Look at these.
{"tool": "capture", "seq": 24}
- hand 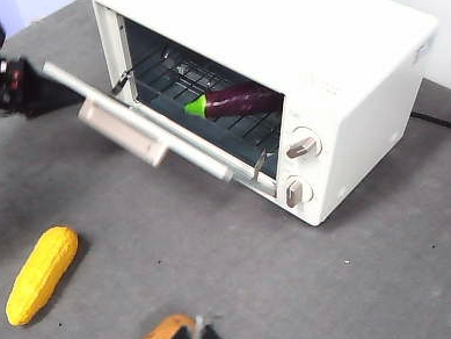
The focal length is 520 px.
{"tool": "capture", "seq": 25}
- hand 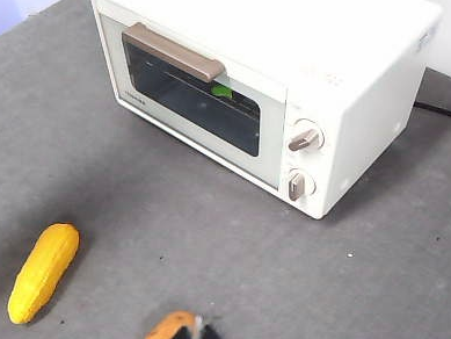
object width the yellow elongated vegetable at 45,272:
4.5 cm
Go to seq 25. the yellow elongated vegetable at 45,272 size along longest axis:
13.2 cm
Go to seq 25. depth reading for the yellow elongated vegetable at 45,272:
60.5 cm
